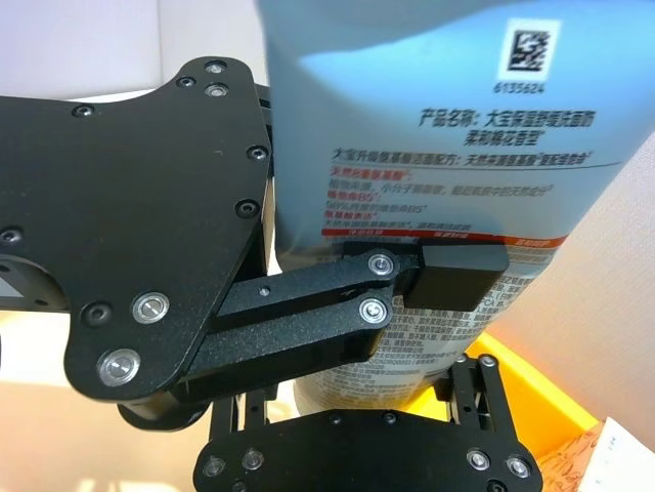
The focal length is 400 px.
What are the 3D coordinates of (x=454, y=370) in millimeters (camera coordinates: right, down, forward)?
(44, 43, 139)

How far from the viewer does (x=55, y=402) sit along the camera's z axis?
28.2 centimetres

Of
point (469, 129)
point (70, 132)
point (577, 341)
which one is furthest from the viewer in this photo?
point (577, 341)

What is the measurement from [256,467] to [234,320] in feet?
0.179

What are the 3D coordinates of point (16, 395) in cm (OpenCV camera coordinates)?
(-22.0, 10.5, 28.0)

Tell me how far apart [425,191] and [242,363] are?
1.79 inches

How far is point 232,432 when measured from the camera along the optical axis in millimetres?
125

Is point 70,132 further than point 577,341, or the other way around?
point 577,341

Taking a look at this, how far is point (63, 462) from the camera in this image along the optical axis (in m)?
0.259

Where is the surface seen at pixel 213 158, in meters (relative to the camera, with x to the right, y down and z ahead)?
(-0.026, -0.020, 0.091)

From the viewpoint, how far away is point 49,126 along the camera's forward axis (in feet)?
0.286

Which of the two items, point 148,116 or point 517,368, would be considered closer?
point 148,116

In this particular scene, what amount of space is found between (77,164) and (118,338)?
1.57 inches

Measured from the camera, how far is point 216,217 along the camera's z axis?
0.082 meters

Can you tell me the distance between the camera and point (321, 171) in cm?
7.2

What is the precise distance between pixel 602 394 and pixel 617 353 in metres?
0.039

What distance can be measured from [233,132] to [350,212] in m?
0.039

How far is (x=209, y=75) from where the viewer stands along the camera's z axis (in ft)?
0.362

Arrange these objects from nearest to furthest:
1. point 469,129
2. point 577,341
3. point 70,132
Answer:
1. point 469,129
2. point 70,132
3. point 577,341

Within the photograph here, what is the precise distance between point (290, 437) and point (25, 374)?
27.8 cm

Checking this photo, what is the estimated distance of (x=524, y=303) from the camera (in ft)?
1.012

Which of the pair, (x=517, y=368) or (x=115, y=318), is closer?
(x=115, y=318)

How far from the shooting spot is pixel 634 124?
0.200ft
